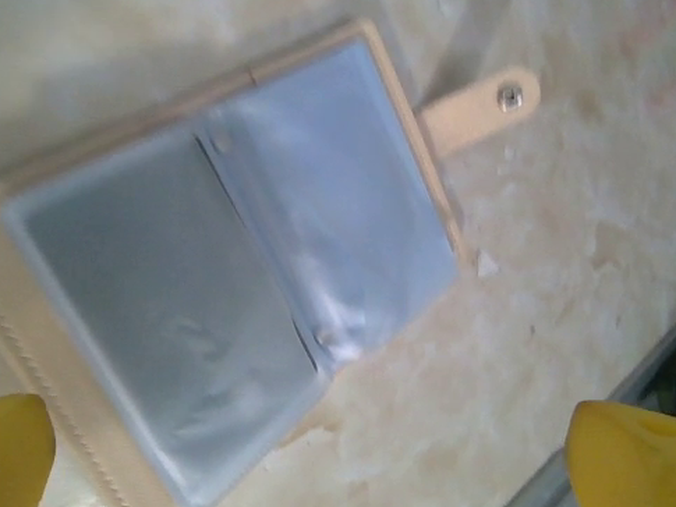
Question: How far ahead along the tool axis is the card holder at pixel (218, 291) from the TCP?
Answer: 6.3 centimeters

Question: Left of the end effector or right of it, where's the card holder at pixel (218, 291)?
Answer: left

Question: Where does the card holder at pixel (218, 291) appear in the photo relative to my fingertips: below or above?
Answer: above

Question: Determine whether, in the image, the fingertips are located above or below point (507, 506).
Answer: above

